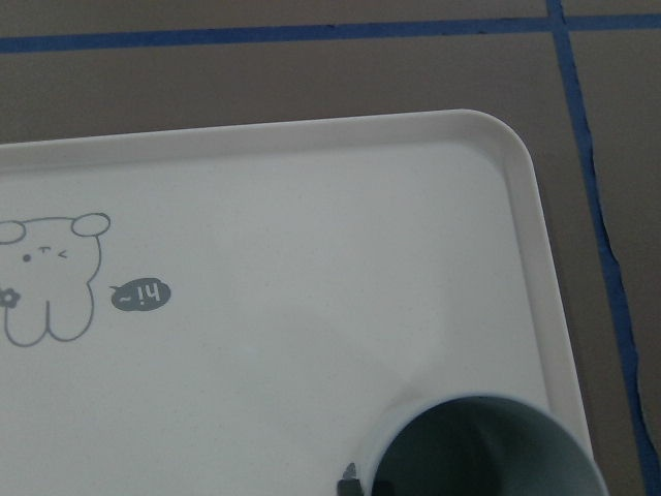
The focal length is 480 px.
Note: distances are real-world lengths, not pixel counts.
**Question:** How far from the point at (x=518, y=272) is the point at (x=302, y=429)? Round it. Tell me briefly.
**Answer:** That's roughly 14 cm.

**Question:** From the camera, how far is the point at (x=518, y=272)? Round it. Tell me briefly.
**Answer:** Maybe 25 cm.

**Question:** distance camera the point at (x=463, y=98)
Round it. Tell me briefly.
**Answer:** Depth: 28 cm.

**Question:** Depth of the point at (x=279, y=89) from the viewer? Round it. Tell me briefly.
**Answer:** 27 cm from the camera.

